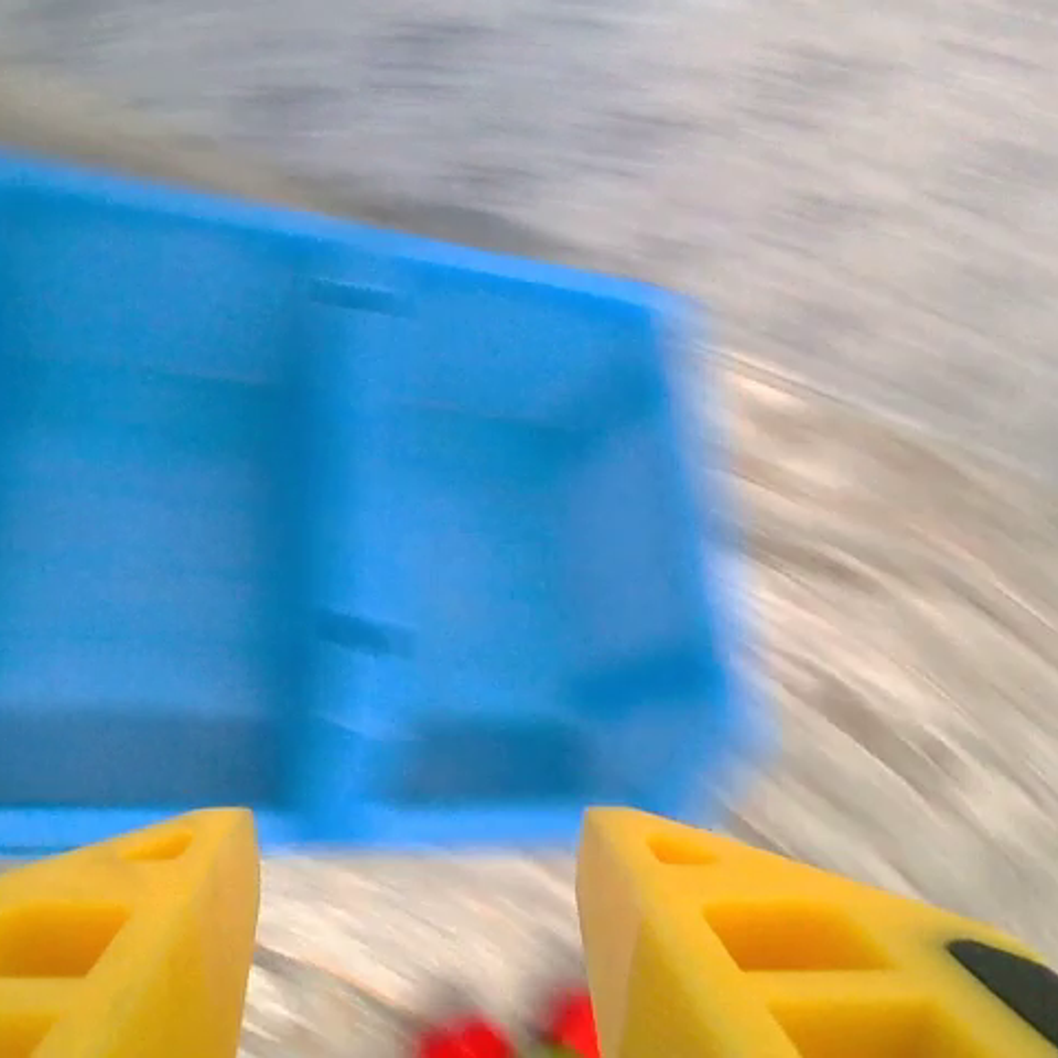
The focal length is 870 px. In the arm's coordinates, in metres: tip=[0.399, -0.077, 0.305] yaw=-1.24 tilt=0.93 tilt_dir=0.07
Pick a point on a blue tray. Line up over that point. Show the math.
Blue tray: pixel (153, 501)
Spot straight below the gripper: (176, 909)
Gap right in the image: about -0.030 m
Gap up in the image: about 0.170 m
Image right, in the arm's axes = (cos(yaw), sin(yaw)) = (cos(-1.24), sin(-1.24)) = (0.325, -0.946)
Image up, in the arm's axes = (-sin(yaw), cos(yaw)) = (0.946, 0.325)
Move = gap right * image right + gap up * image up = -0.030 * (0.325, -0.946) + 0.170 * (0.946, 0.325) = (0.151, 0.084) m
Target = tip + move = (0.399, -0.077) + (0.151, 0.084) = (0.550, 0.007) m
Distance to move = sqrt(0.151^2 + 0.084^2) = 0.173 m
Lined up already (within 0.02 m)? 0.173 >= 0.02, so no
